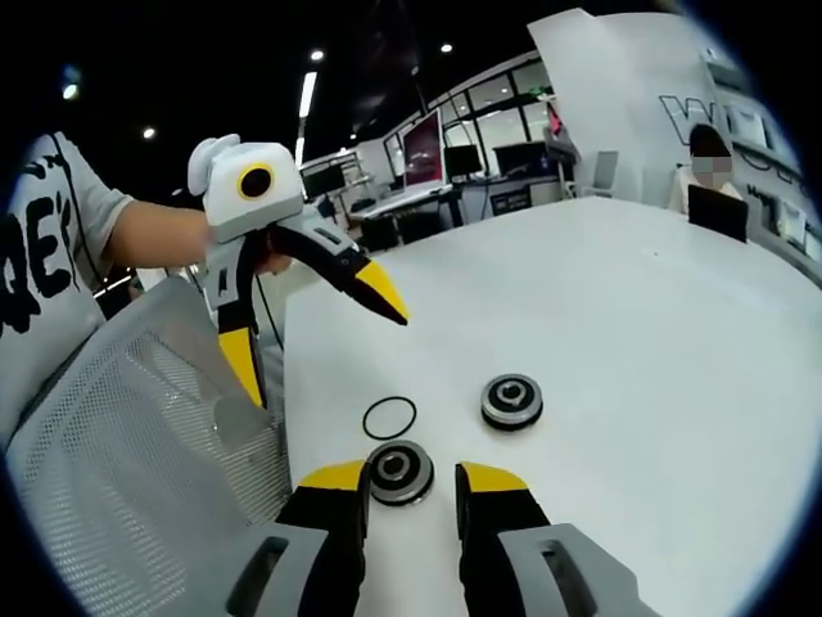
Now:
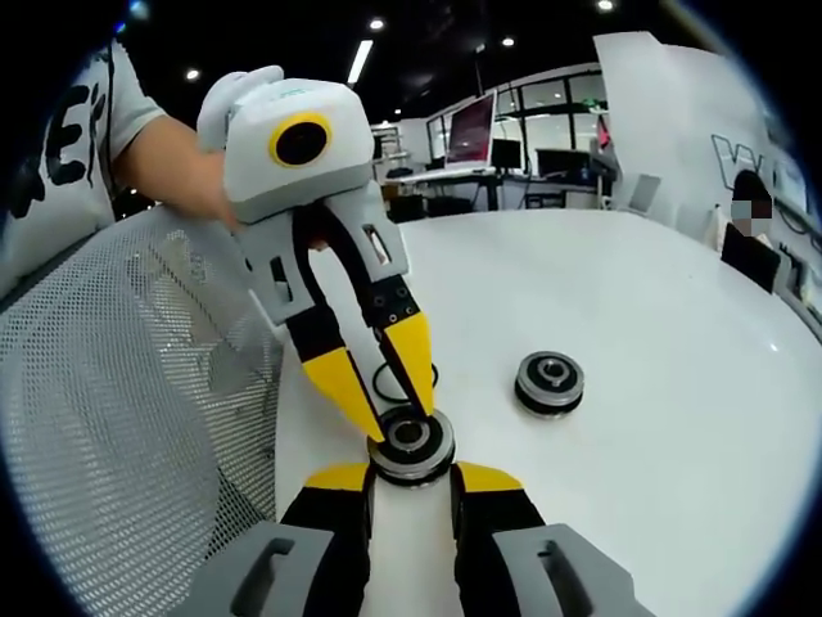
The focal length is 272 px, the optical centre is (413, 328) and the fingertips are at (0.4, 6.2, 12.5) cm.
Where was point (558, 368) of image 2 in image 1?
[515, 389]
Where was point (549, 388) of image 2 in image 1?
[509, 409]
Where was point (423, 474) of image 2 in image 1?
[408, 496]
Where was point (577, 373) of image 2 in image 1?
[534, 390]
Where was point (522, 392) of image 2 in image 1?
[487, 416]
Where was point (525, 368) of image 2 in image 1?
[487, 394]
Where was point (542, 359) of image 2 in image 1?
[500, 384]
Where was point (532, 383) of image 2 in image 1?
[494, 408]
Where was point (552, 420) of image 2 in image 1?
[519, 434]
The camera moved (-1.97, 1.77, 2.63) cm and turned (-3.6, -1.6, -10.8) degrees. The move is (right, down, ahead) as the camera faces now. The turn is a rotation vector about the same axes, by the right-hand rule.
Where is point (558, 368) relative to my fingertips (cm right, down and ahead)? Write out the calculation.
In image 1: (515, 389)
Lens distortion: too large to triangulate
Depth by eye ≈ 14.2 cm
Right of the camera ≈ 8.5 cm
Down from the camera ≈ 2.3 cm
Offset = (right, down, depth) - fingertips = (8.5, 2.3, 14.2) - (0.4, 6.2, 12.5) = (8.1, -3.9, 1.7) cm
Between the fingers? no
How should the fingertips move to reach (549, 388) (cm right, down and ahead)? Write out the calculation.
In image 1: (509, 409)
Lens distortion: too large to triangulate
Depth by eye ≈ 13.2 cm
Right of the camera ≈ 7.3 cm
Down from the camera ≈ 3.3 cm
Offset = (right, down, depth) - fingertips = (7.3, 3.3, 13.2) - (0.4, 6.2, 12.5) = (6.9, -2.9, 0.7) cm
Between the fingers? no
